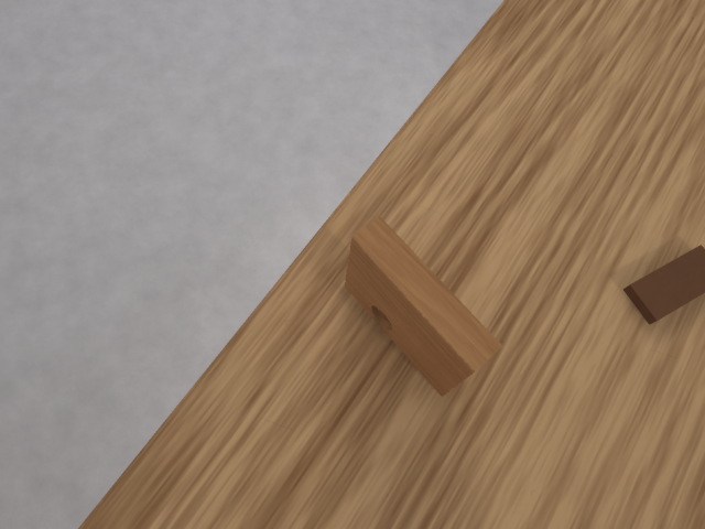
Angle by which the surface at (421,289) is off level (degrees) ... 0 deg
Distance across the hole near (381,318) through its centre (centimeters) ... 2.0 centimeters
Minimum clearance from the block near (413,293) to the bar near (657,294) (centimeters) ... 13.2 centimeters
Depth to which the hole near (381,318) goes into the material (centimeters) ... 0.4 centimeters
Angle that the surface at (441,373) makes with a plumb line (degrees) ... 0 deg
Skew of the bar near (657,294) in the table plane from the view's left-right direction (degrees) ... 28 deg
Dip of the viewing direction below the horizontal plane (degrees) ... 67 deg
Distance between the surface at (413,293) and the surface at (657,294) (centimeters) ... 19.4 centimeters
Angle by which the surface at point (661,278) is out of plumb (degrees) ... 90 deg
